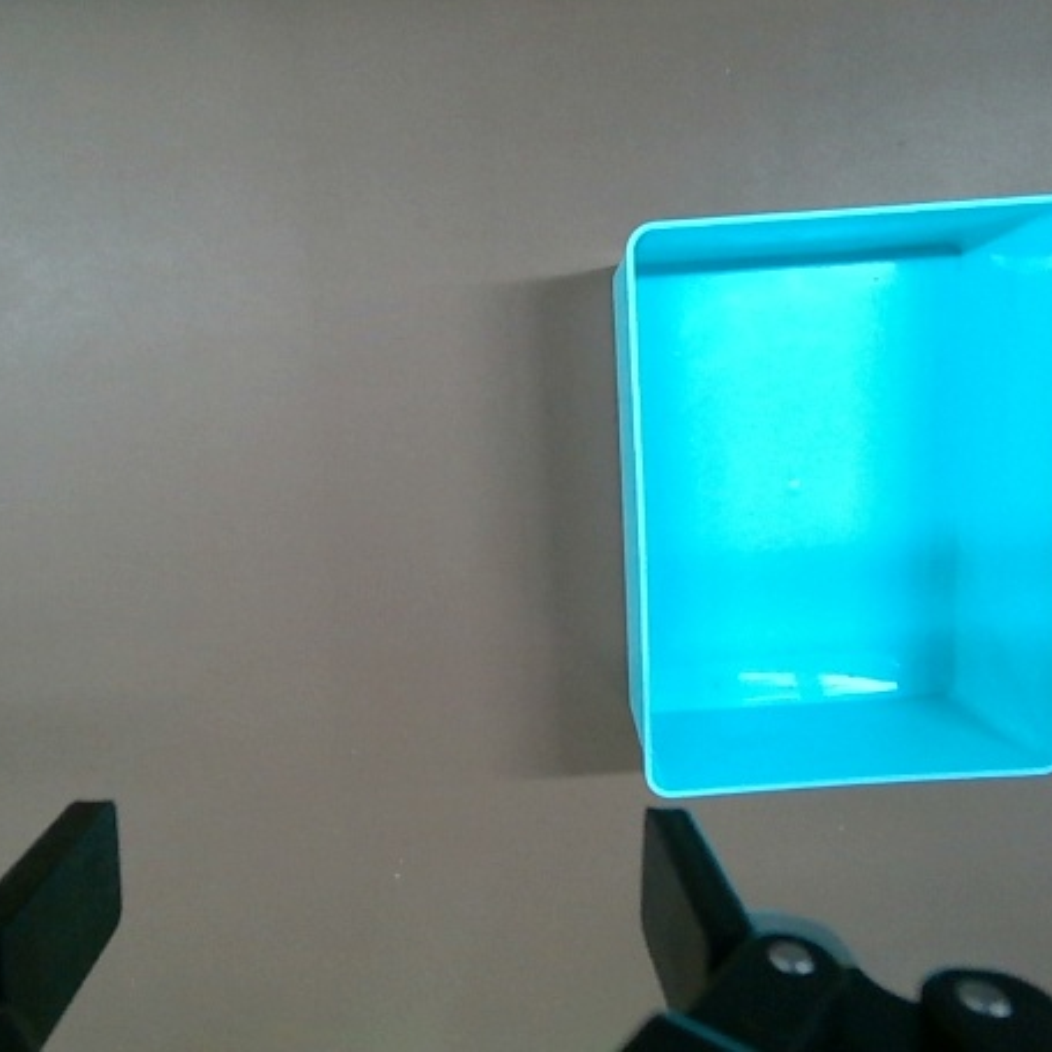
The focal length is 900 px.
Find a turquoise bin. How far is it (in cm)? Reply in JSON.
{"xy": [852, 382], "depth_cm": 57.6}
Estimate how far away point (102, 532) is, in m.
0.596
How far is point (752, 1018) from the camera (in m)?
0.094
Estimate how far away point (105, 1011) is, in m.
0.649
